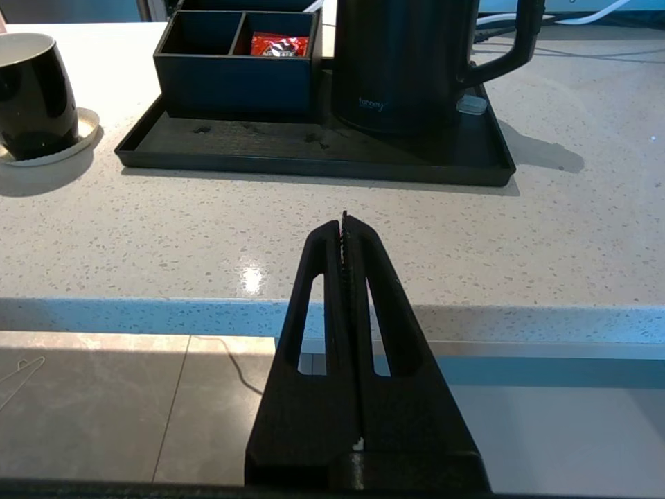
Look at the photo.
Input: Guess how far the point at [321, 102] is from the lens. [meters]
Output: about 0.490 m
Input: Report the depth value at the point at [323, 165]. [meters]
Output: about 0.384 m
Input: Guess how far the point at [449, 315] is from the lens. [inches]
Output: about 11.4 in
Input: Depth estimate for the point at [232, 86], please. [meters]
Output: about 0.457 m
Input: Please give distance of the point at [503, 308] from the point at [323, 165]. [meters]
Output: about 0.186 m
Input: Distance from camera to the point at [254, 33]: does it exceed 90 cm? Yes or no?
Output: no
